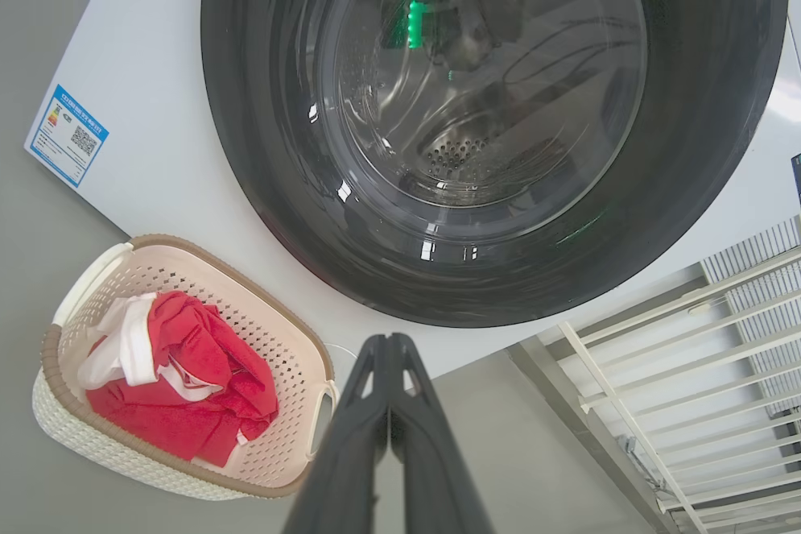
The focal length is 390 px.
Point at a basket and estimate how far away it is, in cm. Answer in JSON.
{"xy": [270, 457], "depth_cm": 52.5}
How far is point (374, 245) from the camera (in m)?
0.48
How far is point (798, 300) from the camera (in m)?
1.32
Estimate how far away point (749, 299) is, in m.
1.40
